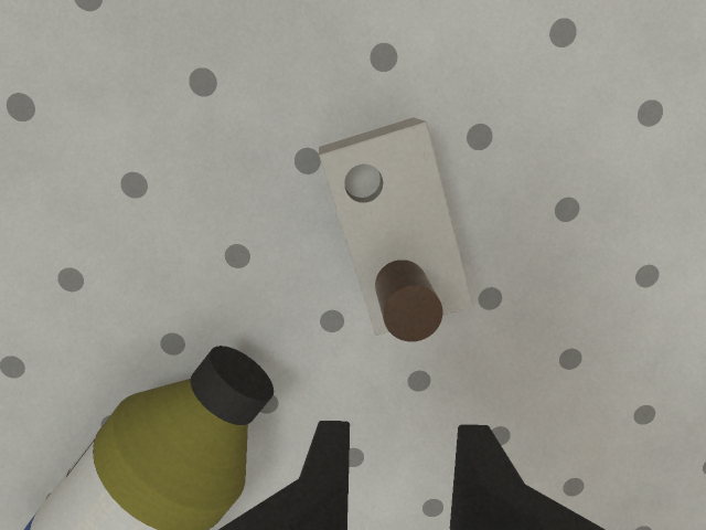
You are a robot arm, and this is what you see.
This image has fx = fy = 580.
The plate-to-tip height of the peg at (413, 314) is 0.030m.
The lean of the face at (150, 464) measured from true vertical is 51 degrees.
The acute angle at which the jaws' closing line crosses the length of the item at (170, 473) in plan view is 53 degrees.
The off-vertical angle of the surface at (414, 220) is 90 degrees.
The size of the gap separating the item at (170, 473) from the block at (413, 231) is 0.047m.
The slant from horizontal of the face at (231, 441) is 51 degrees.
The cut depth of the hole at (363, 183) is 0.011m.
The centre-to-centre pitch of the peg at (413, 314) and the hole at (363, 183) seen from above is 0.041m.
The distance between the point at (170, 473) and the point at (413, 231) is 0.123m.
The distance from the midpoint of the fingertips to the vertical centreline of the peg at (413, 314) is 0.016m.
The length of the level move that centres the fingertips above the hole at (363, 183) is 0.036m.
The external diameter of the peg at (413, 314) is 0.020m.
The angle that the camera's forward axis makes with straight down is 17 degrees.
